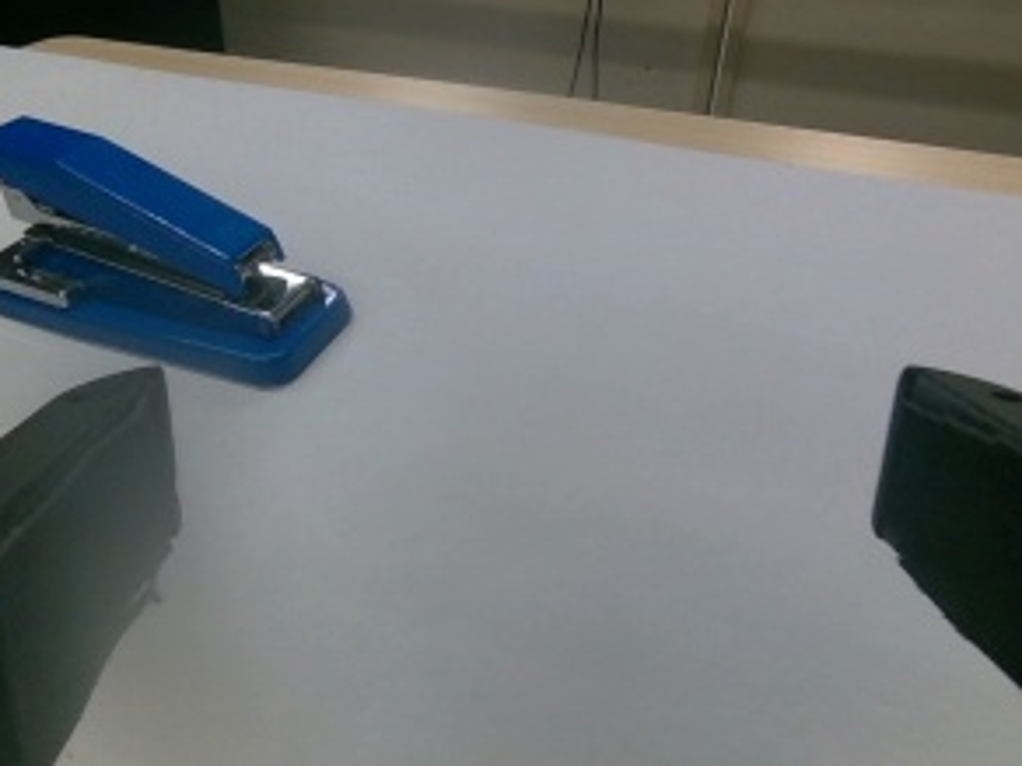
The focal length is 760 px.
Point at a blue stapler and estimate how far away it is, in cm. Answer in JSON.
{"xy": [141, 267], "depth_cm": 25.4}
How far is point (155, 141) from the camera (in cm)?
39.8
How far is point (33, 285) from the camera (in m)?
0.262
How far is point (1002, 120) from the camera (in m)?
1.276
